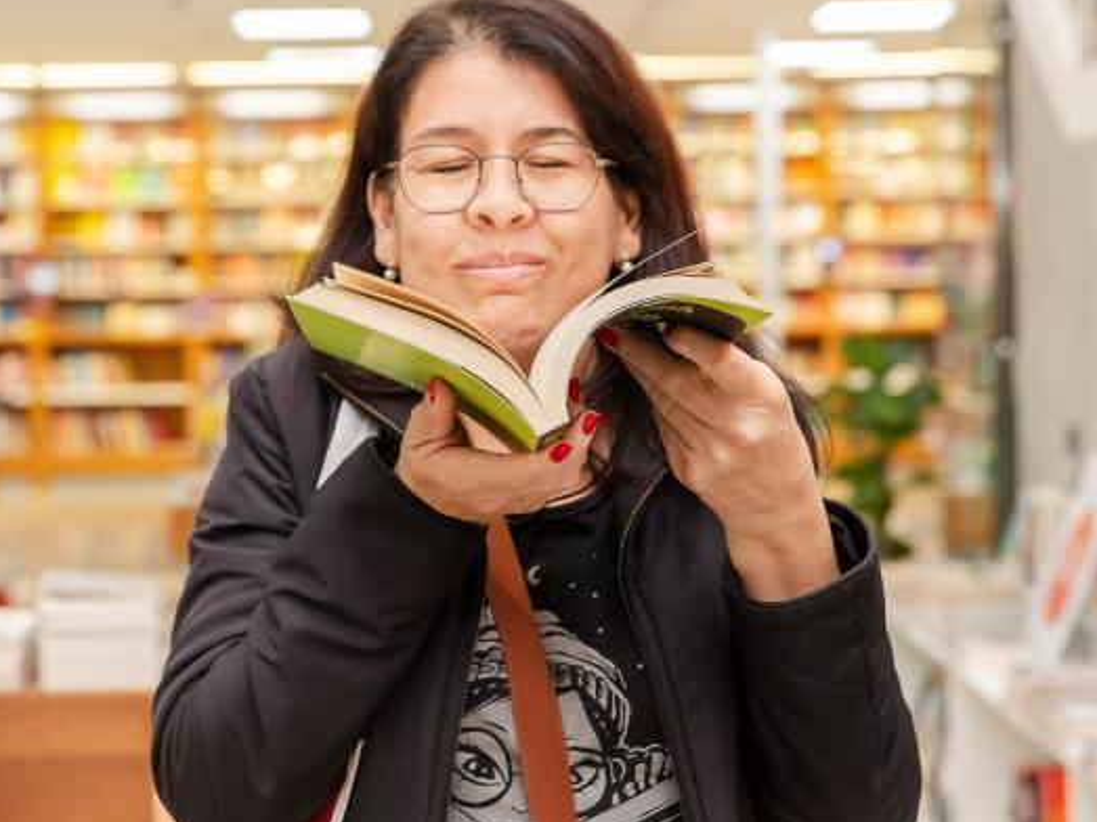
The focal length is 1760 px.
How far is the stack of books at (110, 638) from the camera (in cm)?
279.1
